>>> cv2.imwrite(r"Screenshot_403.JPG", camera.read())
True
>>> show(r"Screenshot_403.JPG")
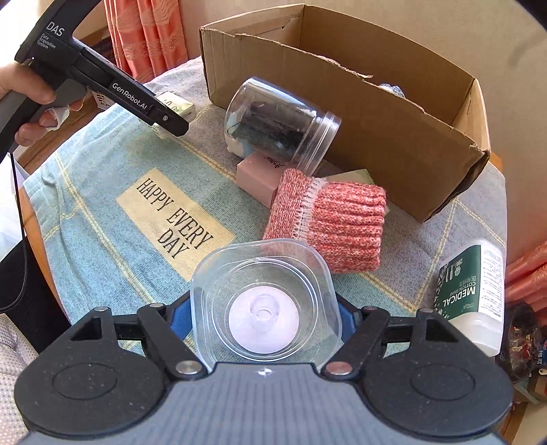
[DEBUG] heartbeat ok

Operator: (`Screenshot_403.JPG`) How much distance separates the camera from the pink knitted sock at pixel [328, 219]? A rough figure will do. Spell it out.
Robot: Six inches
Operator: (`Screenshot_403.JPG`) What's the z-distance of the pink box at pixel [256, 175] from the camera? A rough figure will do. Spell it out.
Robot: Eight inches
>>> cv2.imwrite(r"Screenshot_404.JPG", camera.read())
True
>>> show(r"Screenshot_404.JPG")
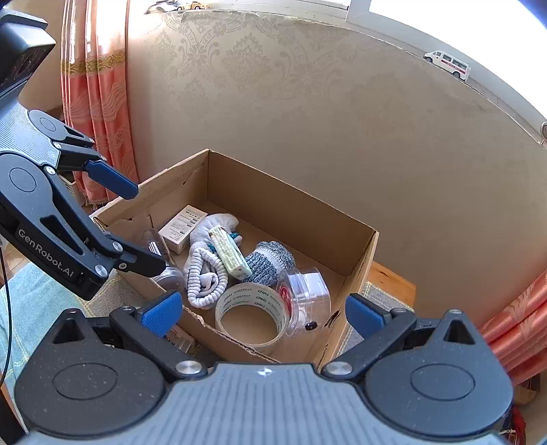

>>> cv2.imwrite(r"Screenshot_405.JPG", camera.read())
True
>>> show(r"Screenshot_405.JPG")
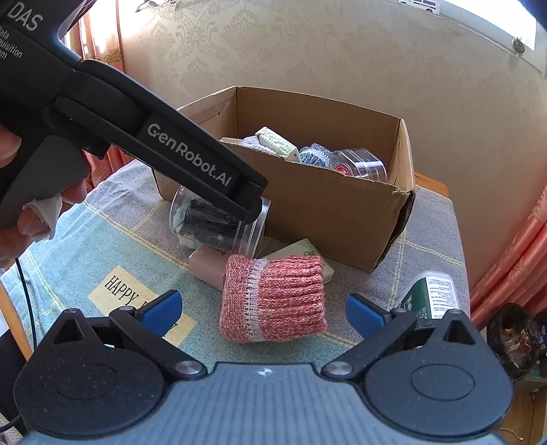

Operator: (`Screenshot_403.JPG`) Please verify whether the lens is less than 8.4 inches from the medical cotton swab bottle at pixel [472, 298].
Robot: Yep
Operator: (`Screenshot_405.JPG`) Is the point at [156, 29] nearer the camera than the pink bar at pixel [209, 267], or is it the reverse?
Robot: The pink bar at pixel [209, 267]
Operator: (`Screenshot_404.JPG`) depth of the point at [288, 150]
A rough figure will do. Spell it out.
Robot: Twenty-five inches
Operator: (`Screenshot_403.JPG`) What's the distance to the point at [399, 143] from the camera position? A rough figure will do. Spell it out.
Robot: Seven inches
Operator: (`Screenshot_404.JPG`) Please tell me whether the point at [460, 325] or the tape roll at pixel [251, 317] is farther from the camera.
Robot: The tape roll at pixel [251, 317]
